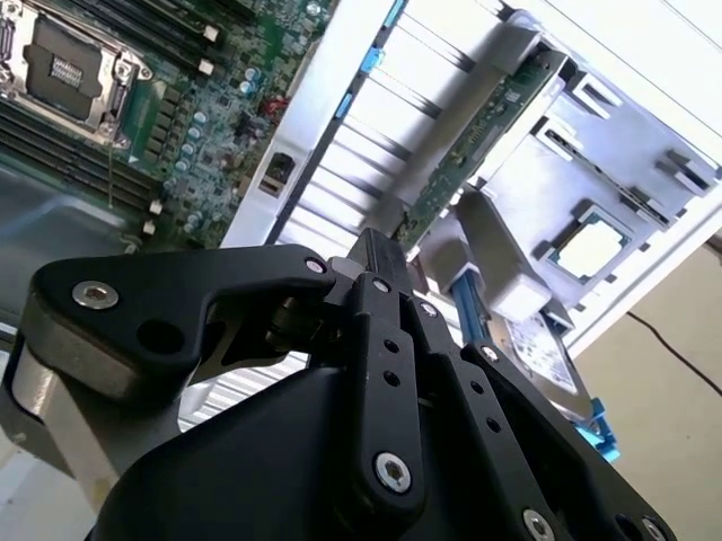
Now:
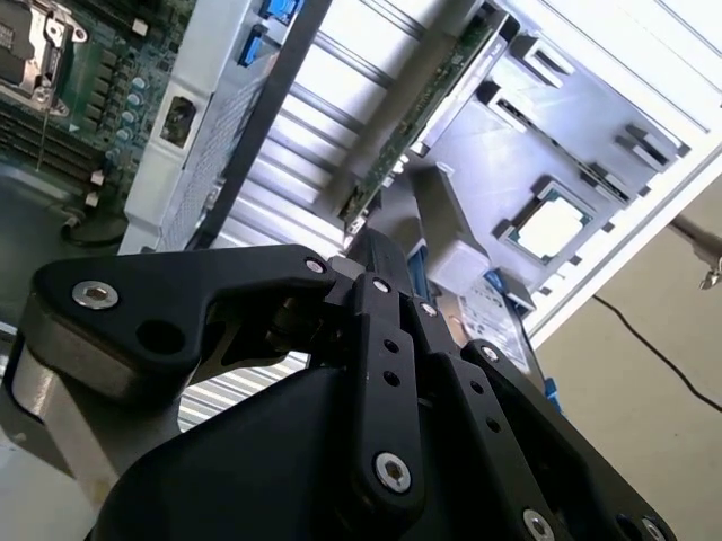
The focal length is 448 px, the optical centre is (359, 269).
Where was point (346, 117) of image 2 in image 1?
[395, 146]
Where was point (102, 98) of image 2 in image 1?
[163, 132]
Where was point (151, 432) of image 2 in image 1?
on the gripper
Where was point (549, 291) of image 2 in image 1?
[584, 307]
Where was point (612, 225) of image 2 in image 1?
[648, 245]
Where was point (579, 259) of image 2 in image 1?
[614, 278]
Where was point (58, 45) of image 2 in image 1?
[124, 83]
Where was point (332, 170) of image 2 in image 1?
[379, 196]
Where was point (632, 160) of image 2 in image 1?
[672, 185]
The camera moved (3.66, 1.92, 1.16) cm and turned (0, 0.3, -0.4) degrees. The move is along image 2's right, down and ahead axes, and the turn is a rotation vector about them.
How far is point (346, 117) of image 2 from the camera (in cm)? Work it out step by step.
Match in image 1: (395, 146)
Lens distortion: small
With the camera's turn undone = (395, 146) rotated by (0, -0.3, 0.4) degrees = (393, 146)
Shift in x = 393 - 346 = 47 px
Pixels from centre = 393 - 359 = 34 px
Depth = (focal length × move right - pixels from centre × move ahead) / shift = (448 × 3.66 - 34 × 1.16) / 47 = (1639.68 - 39.44) / 47 = 1600.24 / 47 = 34.0 cm
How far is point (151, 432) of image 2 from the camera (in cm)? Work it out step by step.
Match in image 1: it moves with the camera, so can't triangulate
Estimated depth ≈ 6.7 cm
